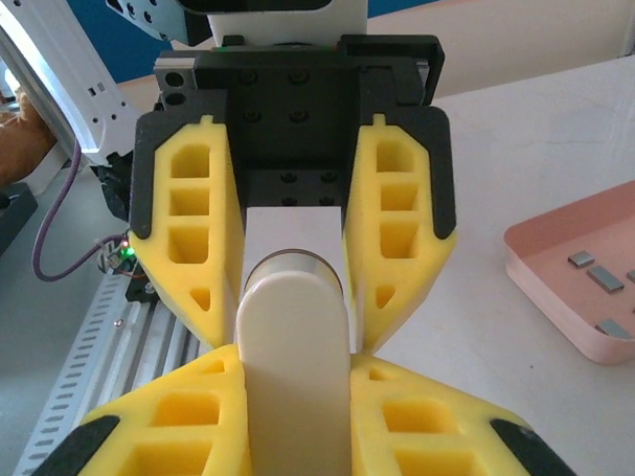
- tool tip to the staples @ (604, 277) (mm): 365
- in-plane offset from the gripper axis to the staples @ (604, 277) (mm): 259 right, 125 down
